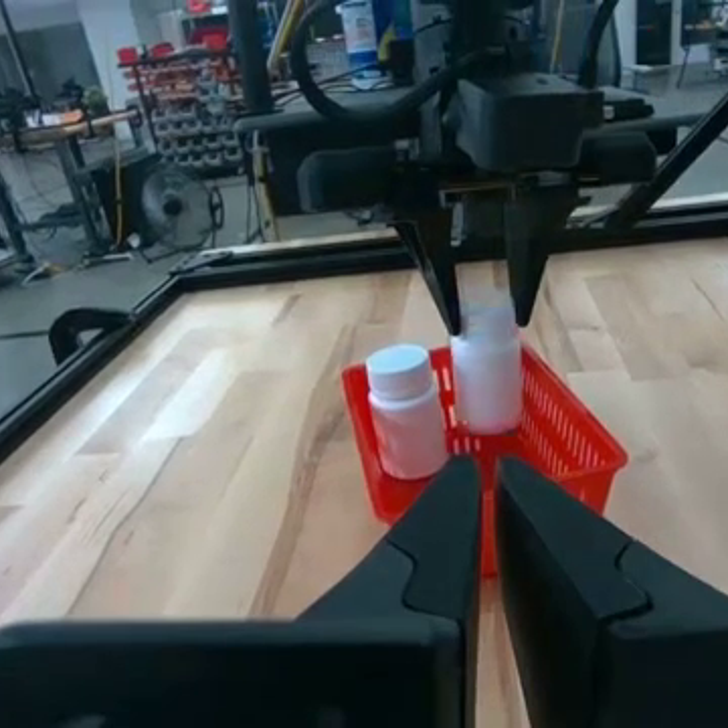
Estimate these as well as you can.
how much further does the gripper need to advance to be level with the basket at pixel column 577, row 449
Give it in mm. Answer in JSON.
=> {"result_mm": 203}
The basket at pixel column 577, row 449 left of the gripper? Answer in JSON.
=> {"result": false}
